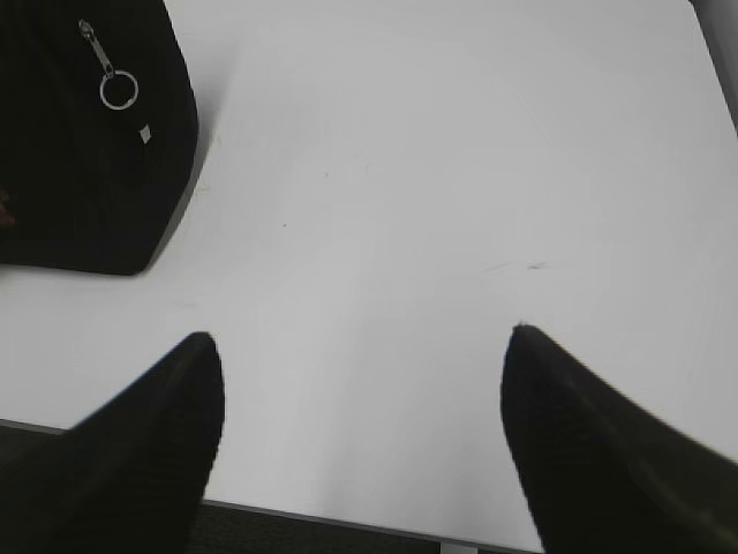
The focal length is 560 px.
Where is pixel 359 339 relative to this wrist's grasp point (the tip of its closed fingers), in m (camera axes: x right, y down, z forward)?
(-0.007, 0.027, 0.235)

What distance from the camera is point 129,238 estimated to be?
359mm

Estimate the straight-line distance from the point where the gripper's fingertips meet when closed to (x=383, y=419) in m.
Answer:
0.219

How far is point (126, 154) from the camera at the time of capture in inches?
13.42

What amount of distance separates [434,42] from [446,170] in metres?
0.150

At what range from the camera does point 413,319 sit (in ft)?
1.194

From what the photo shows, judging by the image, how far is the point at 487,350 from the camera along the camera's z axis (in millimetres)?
353

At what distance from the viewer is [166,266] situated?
38.4cm

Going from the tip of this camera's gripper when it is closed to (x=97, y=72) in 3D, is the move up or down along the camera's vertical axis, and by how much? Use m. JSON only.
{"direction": "up", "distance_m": 0.126}

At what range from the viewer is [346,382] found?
341mm

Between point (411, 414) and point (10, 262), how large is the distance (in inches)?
10.97

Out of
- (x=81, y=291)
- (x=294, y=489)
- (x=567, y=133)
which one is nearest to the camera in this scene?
(x=294, y=489)

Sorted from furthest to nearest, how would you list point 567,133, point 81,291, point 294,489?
point 567,133, point 81,291, point 294,489

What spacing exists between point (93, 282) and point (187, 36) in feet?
0.834

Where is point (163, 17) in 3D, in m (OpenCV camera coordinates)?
(-0.128, -0.146, 0.350)

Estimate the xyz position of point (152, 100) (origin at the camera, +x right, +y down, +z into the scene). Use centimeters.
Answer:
(-13.7, -9.7, 35.7)

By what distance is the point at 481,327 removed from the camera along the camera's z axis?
1.186 ft

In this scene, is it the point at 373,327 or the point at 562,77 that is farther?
the point at 562,77

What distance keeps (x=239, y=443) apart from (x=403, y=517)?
0.099m

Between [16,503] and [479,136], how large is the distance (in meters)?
0.427

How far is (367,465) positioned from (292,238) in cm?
16.2

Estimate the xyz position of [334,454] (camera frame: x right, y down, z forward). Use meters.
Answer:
(-0.021, 0.111, 0.318)

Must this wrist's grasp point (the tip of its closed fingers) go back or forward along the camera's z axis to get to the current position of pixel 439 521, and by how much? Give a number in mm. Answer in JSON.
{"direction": "forward", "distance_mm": 180}

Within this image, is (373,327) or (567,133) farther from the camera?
(567,133)

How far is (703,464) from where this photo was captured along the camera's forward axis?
72 millimetres

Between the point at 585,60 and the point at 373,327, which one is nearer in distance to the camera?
the point at 373,327

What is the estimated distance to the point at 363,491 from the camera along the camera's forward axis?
30.9 centimetres
